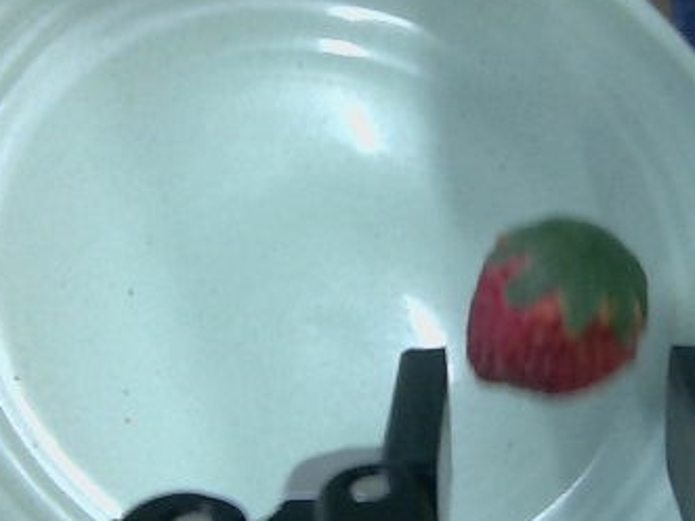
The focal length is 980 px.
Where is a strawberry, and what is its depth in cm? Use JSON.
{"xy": [555, 322], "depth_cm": 18.0}
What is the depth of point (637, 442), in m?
0.207
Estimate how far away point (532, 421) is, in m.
0.214
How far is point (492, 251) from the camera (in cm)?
19.7
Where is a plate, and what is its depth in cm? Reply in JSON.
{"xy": [177, 141], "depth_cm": 20.2}
